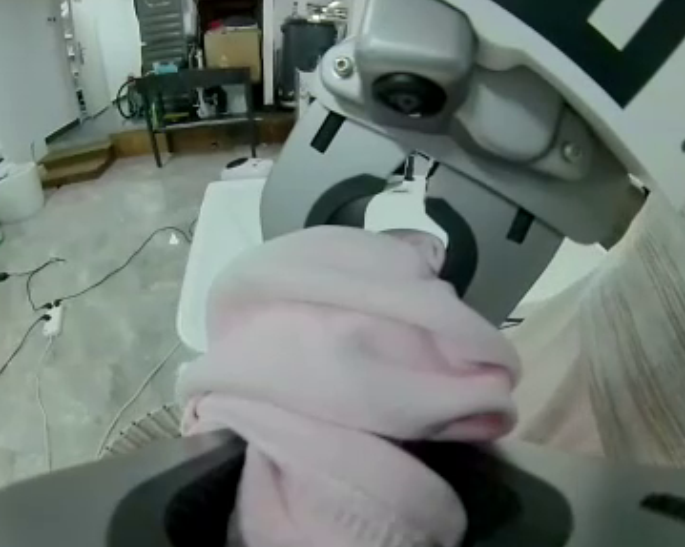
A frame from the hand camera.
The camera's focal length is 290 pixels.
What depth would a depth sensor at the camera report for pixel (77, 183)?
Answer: 7.3 ft
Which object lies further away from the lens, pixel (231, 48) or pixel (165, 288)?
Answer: Pixel (231, 48)
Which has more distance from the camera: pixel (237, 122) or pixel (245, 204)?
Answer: Pixel (237, 122)
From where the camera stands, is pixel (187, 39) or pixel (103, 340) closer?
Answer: Pixel (103, 340)
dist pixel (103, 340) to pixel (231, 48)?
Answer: 9.3 ft
